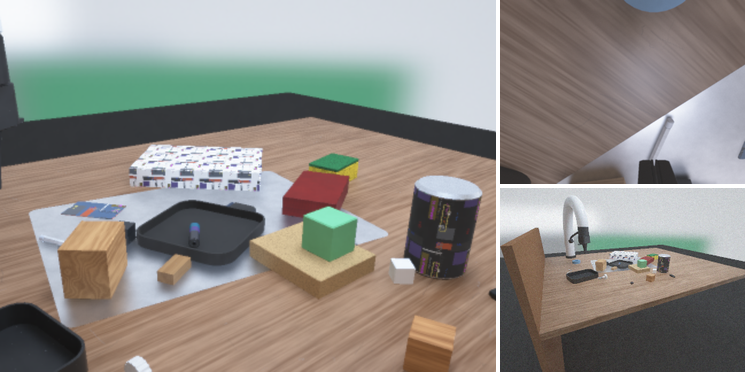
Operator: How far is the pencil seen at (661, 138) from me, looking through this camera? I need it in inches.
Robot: About 8.2 inches.
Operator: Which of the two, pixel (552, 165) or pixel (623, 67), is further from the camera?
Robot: Pixel (552, 165).
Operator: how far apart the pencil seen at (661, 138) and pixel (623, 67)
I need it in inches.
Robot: About 3.4 inches.
